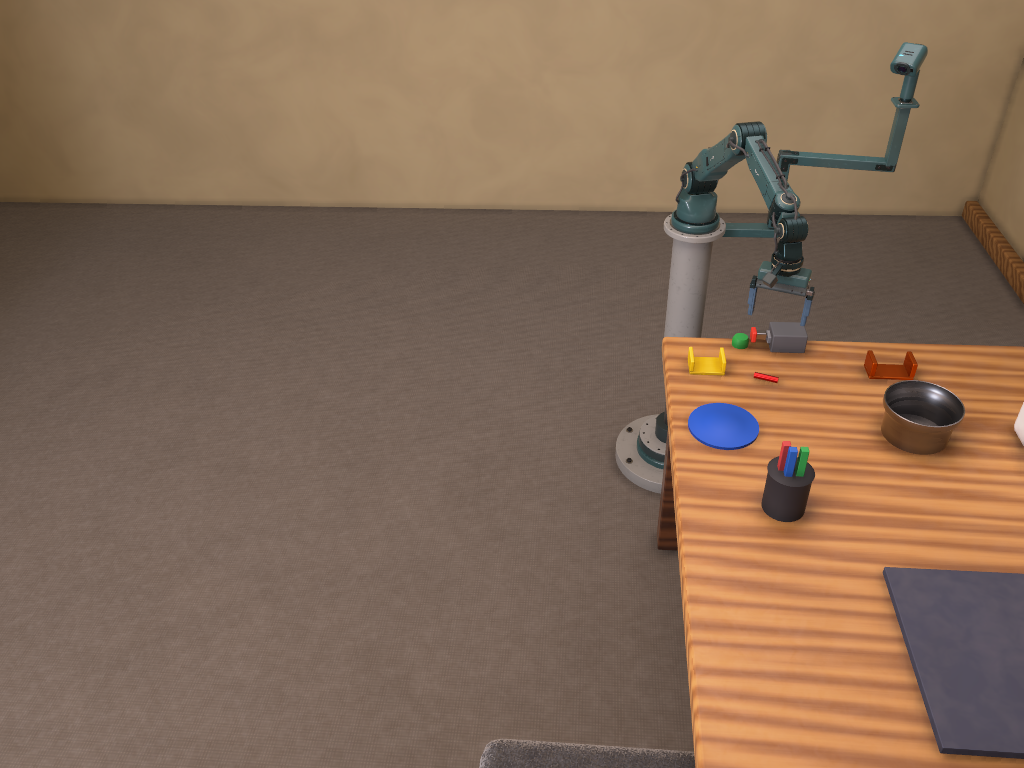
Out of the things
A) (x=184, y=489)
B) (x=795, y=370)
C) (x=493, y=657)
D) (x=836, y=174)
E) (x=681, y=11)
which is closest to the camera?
(x=795, y=370)

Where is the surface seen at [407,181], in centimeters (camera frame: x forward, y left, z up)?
(465.5, 55.9, 108.3)

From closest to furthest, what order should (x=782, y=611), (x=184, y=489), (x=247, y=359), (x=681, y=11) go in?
1. (x=782, y=611)
2. (x=184, y=489)
3. (x=247, y=359)
4. (x=681, y=11)

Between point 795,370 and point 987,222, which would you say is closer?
point 795,370

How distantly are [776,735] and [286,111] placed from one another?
3962 mm

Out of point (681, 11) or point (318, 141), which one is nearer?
point (681, 11)

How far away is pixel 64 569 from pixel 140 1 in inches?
112.75

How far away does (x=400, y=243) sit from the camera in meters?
4.425

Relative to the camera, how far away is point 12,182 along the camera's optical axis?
487.4cm

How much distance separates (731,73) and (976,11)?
1.082 m

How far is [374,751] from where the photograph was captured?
2.235 m

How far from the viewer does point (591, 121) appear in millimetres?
4367

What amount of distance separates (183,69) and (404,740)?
3575mm

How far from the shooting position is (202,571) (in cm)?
273.1

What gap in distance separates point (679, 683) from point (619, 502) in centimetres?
69.9

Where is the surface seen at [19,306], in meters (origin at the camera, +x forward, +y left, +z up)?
(4.037, 2.285, 0.360)

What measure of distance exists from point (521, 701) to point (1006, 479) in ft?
4.303

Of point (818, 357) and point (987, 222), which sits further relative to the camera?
point (987, 222)

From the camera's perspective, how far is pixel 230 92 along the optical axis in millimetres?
4444

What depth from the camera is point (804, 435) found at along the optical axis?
2.047 metres

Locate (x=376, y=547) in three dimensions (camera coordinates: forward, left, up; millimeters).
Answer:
(2791, 435, -524)

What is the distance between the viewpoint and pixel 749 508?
6.114ft

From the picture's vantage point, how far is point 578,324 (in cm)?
378.8
